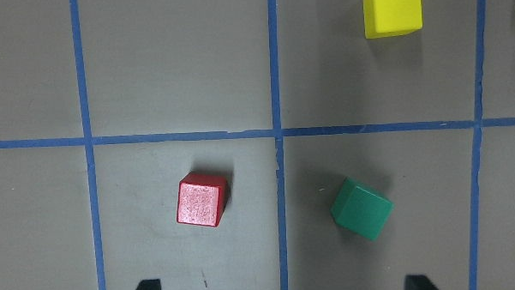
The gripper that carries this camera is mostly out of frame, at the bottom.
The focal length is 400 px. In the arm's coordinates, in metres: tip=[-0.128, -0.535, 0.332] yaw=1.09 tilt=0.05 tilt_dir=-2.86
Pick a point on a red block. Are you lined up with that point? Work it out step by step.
Red block: at (201, 192)
Spot straight below the gripper: (270, 167)
Error right in the picture ≈ -0.079 m
Error up in the picture ≈ -0.021 m
Picture right, in the arm's axes = (cos(yaw), sin(yaw)) = (cos(1.09), sin(1.09)) = (0.462, 0.887)
Picture up, in the arm's axes = (-sin(yaw), cos(yaw)) = (-0.887, 0.462)
Move = error right × picture right + error up × picture up = -0.079 × (0.462, 0.887) + (-0.021) × (-0.887, 0.462) = (-0.018, -0.080) m
Target = tip + move = (-0.128, -0.535) + (-0.018, -0.080) = (-0.146, -0.615) m
Length of the move = √((-0.018)² + (-0.080)²) = 0.082 m
Lined up (within 0.02 m)? 0.082 ≥ 0.02, so no
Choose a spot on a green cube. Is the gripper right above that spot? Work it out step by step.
Green cube: at (362, 210)
Spot straight below the gripper: (270, 167)
Error right in the picture ≈ 0.103 m
Error up in the picture ≈ -0.043 m
Picture right, in the arm's axes = (cos(yaw), sin(yaw)) = (cos(1.09), sin(1.09)) = (0.462, 0.887)
Picture up, in the arm's axes = (-sin(yaw), cos(yaw)) = (-0.887, 0.462)
Move = error right × picture right + error up × picture up = 0.103 × (0.462, 0.887) + (-0.043) × (-0.887, 0.462) = (0.086, 0.071) m
Target = tip + move = (-0.128, -0.535) + (0.086, 0.071) = (-0.042, -0.464) m
Length of the move = √(0.086² + 0.071²) = 0.112 m
Lined up (within 0.02 m)? 0.112 ≥ 0.02, so no
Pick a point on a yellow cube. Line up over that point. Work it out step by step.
Yellow cube: at (392, 6)
Spot straight below the gripper: (270, 167)
Error right in the picture ≈ 0.133 m
Error up in the picture ≈ 0.180 m
Picture right, in the arm's axes = (cos(yaw), sin(yaw)) = (cos(1.09), sin(1.09)) = (0.462, 0.887)
Picture up, in the arm's axes = (-sin(yaw), cos(yaw)) = (-0.887, 0.462)
Move = error right × picture right + error up × picture up = 0.133 × (0.462, 0.887) + 0.180 × (-0.887, 0.462) = (-0.098, 0.201) m
Target = tip + move = (-0.128, -0.535) + (-0.098, 0.201) = (-0.226, -0.334) m
Length of the move = √((-0.098)² + 0.201²) = 0.224 m
Lined up to begin with (within 0.02 m)? 0.224 ≥ 0.02, so no
